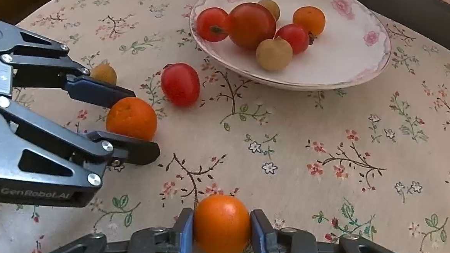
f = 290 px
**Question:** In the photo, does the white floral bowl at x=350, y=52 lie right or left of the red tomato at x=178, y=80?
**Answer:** Right.

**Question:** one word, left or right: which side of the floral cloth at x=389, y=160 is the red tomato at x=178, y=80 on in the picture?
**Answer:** Left.

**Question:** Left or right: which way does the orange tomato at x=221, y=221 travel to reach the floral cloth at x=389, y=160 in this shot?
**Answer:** Right.

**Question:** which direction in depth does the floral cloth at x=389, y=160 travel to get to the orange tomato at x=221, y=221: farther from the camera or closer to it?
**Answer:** Closer.

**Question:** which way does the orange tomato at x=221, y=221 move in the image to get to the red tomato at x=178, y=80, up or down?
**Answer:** Up.

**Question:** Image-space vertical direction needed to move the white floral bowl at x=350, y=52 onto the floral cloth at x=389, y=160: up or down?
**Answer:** Down.

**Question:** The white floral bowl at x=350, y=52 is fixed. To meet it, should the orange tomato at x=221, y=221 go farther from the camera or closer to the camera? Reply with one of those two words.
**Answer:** Farther.

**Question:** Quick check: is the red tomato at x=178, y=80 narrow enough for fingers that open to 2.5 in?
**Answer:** Yes.

